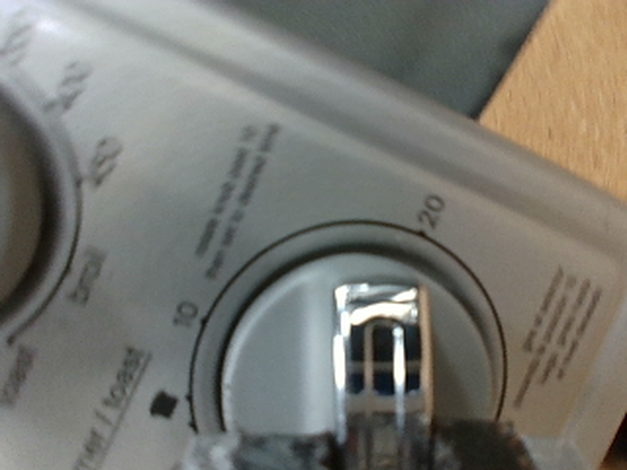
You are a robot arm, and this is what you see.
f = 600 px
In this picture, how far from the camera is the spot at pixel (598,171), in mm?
Approximately 230mm.
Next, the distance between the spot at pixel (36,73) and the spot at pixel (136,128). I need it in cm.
I get 1.3cm.
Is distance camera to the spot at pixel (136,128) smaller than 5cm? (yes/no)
No.
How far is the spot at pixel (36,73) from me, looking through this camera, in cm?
7.1cm.
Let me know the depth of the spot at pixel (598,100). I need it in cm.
Estimated at 24.6cm.
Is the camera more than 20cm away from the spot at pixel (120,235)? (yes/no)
No.
